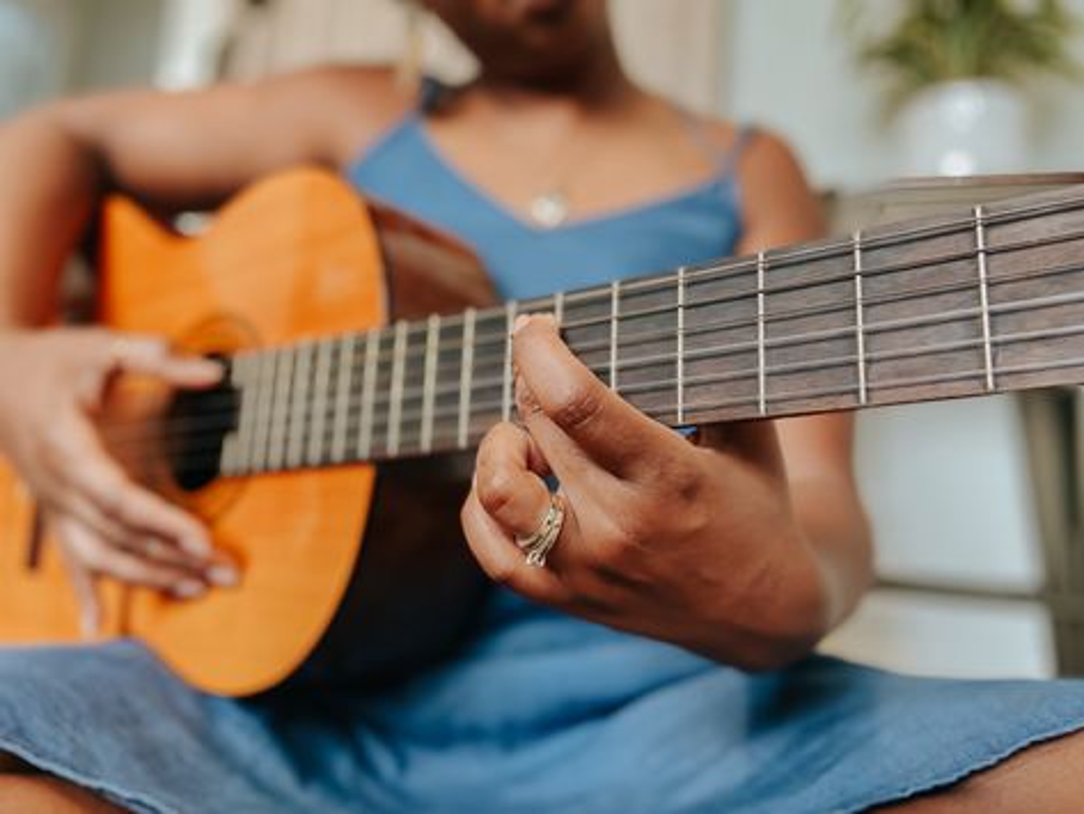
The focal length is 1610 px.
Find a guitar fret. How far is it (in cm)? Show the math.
Position in the image: (984, 296)
Edges: (977, 207), (991, 390)
Span in pixels = sqrt((991 - 977)^2 + (390 - 207)^2) = 184 px
Physical span ≈ 4.8 cm
Distance = focal length * physical span / span in pixels = 1610 * 4.8 / 184 = 42.0 cm
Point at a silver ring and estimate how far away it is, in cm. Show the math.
Position in the image: (544, 533)
Edges: (530, 565), (560, 494)
Span in pixels = sqrt((560 - 530)^2 + (565 - 494)^2) = 77 px
Physical span ≈ 2.2 cm
Distance = focal length * physical span / span in pixels = 1610 * 2.2 / 77 = 46.0 cm
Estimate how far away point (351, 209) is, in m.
0.673
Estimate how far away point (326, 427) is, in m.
0.620
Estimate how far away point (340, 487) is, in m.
0.624
